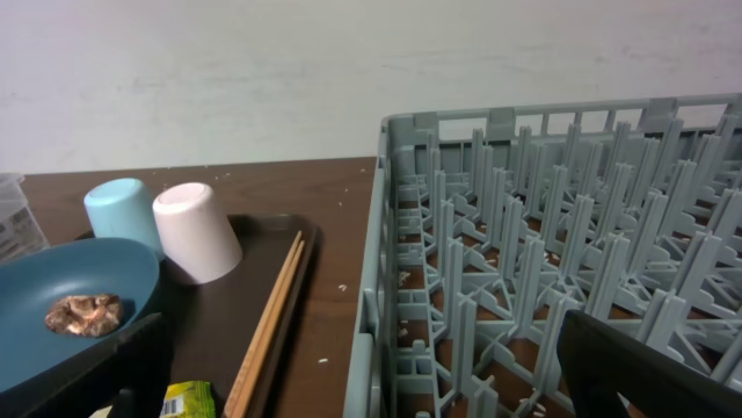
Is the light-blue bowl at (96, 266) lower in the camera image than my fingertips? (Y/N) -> N
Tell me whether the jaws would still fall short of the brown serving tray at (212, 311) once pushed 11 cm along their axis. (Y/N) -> Y
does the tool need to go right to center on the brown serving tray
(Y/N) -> N
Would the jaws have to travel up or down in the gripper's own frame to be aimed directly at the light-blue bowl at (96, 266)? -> down
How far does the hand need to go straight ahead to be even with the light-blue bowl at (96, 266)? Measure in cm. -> 23.8
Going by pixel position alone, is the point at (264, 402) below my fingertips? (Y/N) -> Y
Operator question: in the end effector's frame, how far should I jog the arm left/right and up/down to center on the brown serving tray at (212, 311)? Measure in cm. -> 14.3 to the left and 15.7 down
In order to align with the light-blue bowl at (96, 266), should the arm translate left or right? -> left
